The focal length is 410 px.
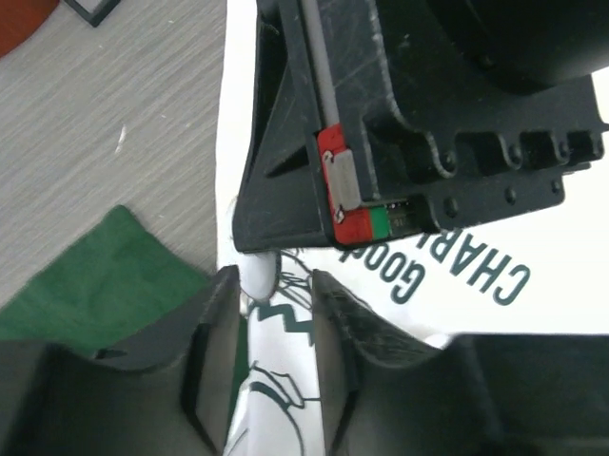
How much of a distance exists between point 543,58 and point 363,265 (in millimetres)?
225

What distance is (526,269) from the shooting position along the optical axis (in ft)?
0.888

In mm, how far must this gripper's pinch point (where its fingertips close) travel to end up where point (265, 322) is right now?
79

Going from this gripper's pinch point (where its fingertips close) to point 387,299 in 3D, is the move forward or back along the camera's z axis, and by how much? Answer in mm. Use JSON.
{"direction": "forward", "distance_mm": 131}

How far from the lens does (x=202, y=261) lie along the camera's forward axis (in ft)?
1.014

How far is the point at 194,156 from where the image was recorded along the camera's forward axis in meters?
0.326

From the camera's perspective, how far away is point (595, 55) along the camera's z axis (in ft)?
0.206

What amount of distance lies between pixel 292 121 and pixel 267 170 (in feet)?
0.063

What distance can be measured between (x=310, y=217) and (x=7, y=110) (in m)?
0.394

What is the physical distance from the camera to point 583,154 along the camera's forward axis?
3.84 inches

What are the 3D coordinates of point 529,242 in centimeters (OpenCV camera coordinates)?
(14.5, 1.0, 27.3)

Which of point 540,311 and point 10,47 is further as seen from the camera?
point 10,47

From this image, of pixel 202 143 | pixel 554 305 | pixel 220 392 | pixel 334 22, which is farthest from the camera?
pixel 202 143

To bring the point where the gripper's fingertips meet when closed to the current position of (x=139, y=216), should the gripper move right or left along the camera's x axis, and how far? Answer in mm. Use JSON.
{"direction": "left", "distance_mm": 121}

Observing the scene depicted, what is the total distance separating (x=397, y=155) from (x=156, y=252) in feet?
0.902

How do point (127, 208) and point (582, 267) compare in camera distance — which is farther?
point (127, 208)

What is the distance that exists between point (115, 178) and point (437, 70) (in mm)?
326

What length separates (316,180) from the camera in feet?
0.247

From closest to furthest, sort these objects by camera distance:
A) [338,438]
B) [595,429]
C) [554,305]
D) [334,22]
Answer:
[595,429], [334,22], [338,438], [554,305]

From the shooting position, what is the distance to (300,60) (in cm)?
7.4

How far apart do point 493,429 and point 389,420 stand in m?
0.024

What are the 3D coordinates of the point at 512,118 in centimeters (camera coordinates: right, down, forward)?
(3.7, -1.9, 7.4)

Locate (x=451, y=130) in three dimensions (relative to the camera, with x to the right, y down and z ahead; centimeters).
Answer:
(2.2, -1.5, 6.3)

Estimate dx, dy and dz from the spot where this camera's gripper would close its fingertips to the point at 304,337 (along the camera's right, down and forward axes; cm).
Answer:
(1.2, 4.0, 7.3)

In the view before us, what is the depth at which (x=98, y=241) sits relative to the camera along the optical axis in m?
0.316

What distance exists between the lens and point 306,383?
0.193 meters

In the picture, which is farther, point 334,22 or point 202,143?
point 202,143
